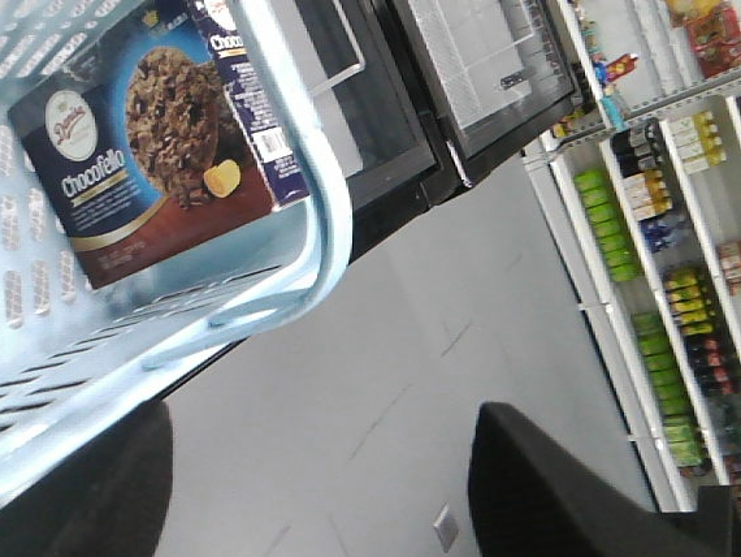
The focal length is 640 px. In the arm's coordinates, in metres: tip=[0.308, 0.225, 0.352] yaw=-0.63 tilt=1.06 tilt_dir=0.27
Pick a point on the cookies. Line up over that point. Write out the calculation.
Cookies: at (144, 142)
Where the gripper would land: (9, 480)
Gap right in the picture ~ 0.060 m
Gap up in the picture ~ 0.175 m
Picture right, in the arm's axes = (cos(yaw), sin(yaw)) = (cos(-0.63), sin(-0.63)) = (0.808, -0.589)
Picture up, in the arm's axes = (-sin(yaw), cos(yaw)) = (0.589, 0.808)
Move = gap right * picture right + gap up * picture up = 0.060 * (0.808, -0.589) + 0.175 * (0.589, 0.808) = (0.152, 0.106) m
Goal = tip + move = (0.308, 0.225) + (0.152, 0.106) = (0.460, 0.331) m
Distance to move = sqrt(0.152**2 + 0.106**2) = 0.185 m
Already lined up (within 0.02 m)? 0.185 >= 0.02, so no
